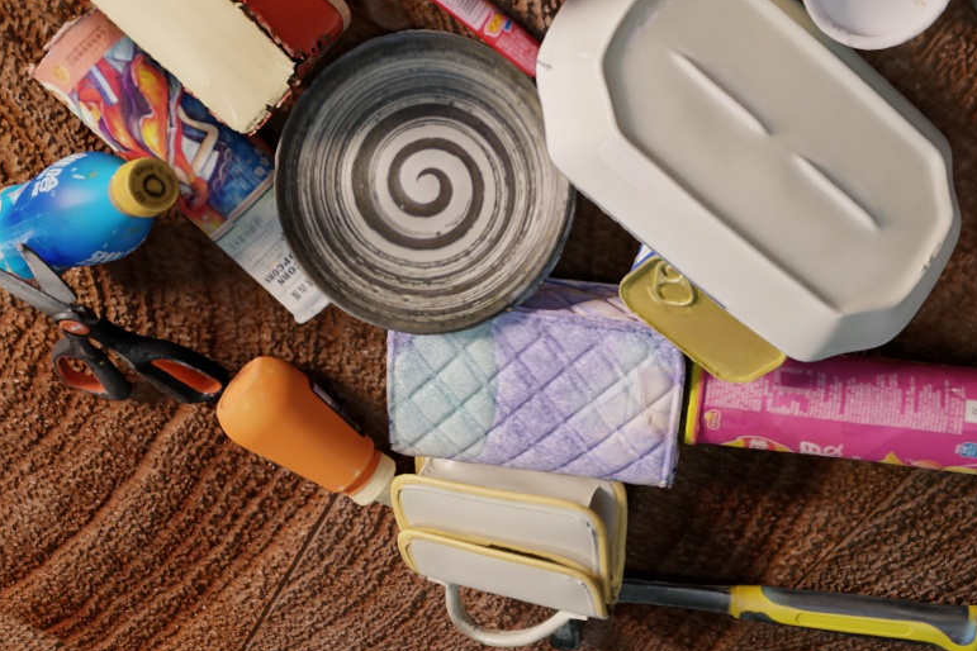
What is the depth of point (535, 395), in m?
0.724
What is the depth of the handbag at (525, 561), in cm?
84.5
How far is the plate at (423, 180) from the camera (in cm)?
69.5
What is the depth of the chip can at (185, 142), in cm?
71.0
